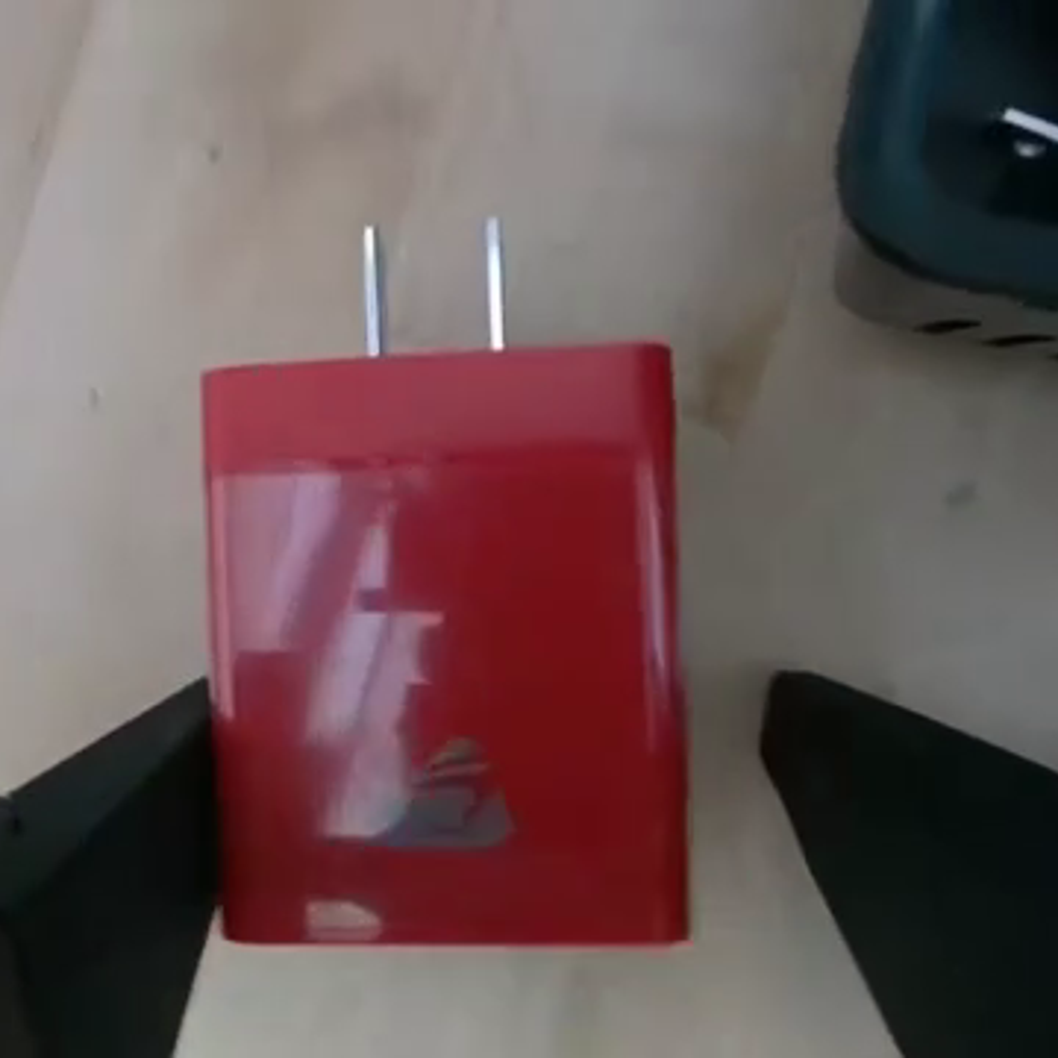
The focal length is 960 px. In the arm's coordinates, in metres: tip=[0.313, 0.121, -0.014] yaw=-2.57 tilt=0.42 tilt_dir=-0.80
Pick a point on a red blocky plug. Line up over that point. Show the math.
Red blocky plug: at (442, 633)
Going straight down, the gripper lands at: (507, 705)
Gap right in the image: about -0.006 m
Gap up in the image: about 0.010 m
Image right, in the arm's axes = (cos(yaw), sin(yaw)) = (cos(-2.57), sin(-2.57)) = (-0.841, -0.541)
Image up, in the arm's axes = (-sin(yaw), cos(yaw)) = (0.541, -0.841)
Move = gap right * image right + gap up * image up = -0.006 * (-0.841, -0.541) + 0.010 * (0.541, -0.841) = (0.010, -0.005) m
Target = tip + move = (0.313, 0.121) + (0.010, -0.005) = (0.323, 0.116) m
Length of the move = sqrt(0.010^2 + (-0.005)^2) = 0.011 m
Already lined up (within 0.02 m)? 0.011 < 0.02, so yes
